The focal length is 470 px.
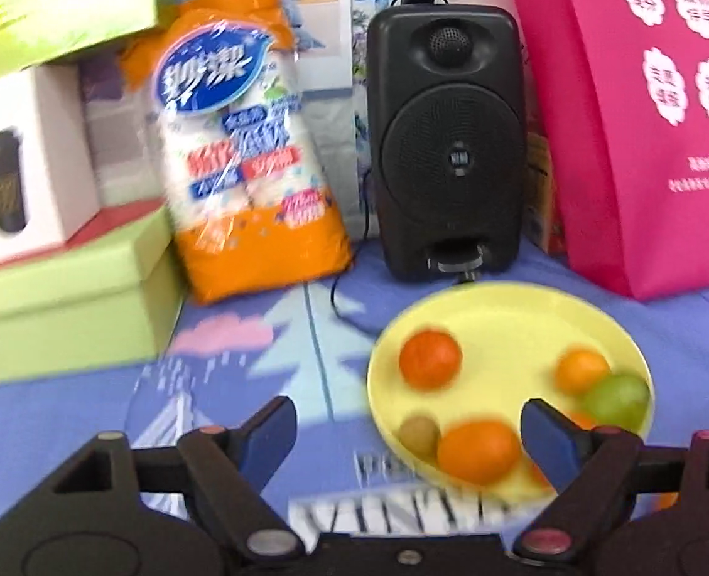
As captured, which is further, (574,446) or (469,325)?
(469,325)

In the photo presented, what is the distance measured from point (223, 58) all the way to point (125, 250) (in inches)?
6.70

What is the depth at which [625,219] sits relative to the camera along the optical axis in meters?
0.303

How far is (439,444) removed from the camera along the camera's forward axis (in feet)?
0.759

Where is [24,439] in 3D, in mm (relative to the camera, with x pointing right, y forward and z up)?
(-244, 264, -107)

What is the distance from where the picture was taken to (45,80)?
0.291 m

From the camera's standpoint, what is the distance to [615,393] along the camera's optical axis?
23.0 centimetres

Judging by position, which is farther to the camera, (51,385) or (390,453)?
(51,385)

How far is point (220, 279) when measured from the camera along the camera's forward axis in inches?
15.05

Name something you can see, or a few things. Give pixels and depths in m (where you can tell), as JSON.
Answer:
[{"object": "blue-patterned table", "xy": [13, 443]}, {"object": "yellow plate", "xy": [515, 317], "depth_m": 0.344}, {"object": "small brownish fruit", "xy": [418, 433], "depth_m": 0.247}, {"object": "green fruit", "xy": [616, 398], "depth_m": 0.229}, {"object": "black speaker", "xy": [446, 142], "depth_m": 0.342}]

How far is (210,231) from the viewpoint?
1.212 feet

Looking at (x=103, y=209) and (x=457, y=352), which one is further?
(x=103, y=209)

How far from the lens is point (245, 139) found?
14.32 inches

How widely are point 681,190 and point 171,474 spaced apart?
0.426 m

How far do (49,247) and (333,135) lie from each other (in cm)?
29.0

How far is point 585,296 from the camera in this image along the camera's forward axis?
0.353 m

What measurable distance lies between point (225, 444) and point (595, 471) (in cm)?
8.0

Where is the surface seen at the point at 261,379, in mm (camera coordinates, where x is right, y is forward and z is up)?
(-66, 318, -64)
